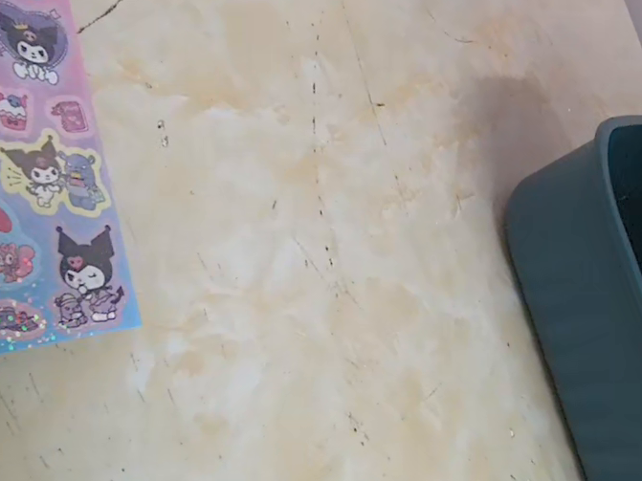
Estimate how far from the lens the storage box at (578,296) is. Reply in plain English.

About 305 millimetres from the camera.

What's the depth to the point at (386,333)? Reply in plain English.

I'd say 257 millimetres.

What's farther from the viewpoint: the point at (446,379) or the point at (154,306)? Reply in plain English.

The point at (446,379) lies farther out.

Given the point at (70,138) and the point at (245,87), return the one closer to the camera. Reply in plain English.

It's the point at (70,138).

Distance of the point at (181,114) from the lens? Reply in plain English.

About 218 millimetres.

